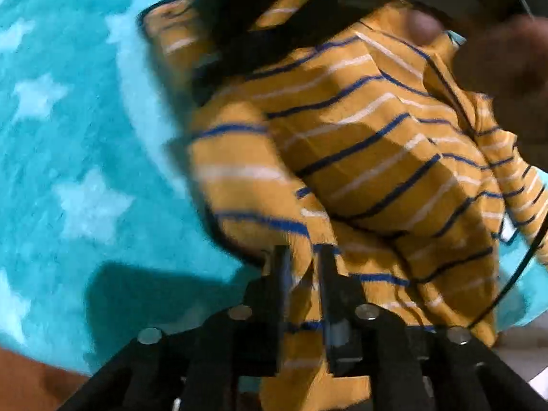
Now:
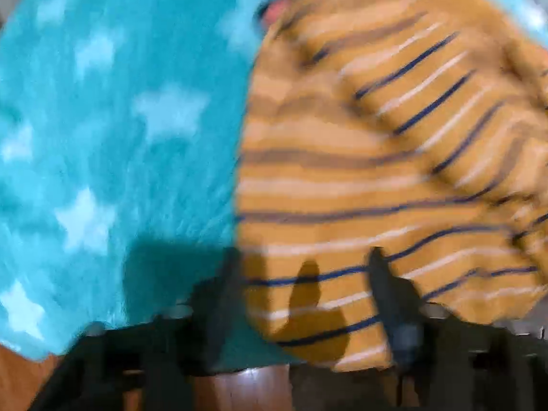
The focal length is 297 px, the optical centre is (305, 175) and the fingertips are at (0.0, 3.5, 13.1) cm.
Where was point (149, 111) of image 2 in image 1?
[23, 92]
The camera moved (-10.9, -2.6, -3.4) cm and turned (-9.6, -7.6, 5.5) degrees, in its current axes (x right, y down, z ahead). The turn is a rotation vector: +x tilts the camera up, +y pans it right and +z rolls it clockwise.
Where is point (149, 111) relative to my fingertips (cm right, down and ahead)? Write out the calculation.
Same point in image 1: (23, 92)
Lens distortion: too large to triangulate
Depth ≈ 22.7 cm
Right of the camera ≈ -13.5 cm
Down from the camera ≈ -5.5 cm
Offset = (right, down, depth) - fingertips = (-13.5, -5.5, 22.7) - (0.0, 3.5, 13.1) = (-13.5, -9.0, 9.6) cm
Is that point where the fingertips would close? no
